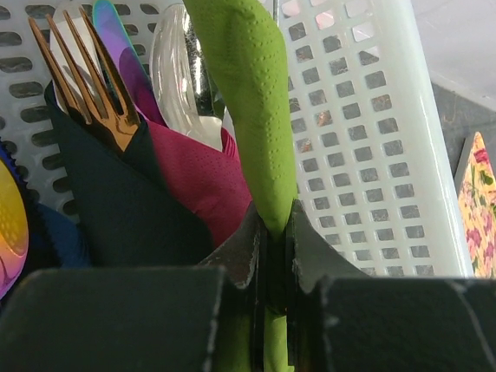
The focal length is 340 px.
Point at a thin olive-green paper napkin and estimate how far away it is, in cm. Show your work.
Position in the image: (239, 35)
Opposite edges: (223, 98), (287, 75)
Size in pixels = √((287 − 223)² + (98 − 75)²) = 68 px
Physical size ≈ 1.9 cm
Depth = focal length × physical size ÷ size in pixels = 340 × 1.9 ÷ 68 = 9.5 cm
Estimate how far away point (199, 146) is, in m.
0.148
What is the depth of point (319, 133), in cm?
16.4
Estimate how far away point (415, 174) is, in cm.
15.1
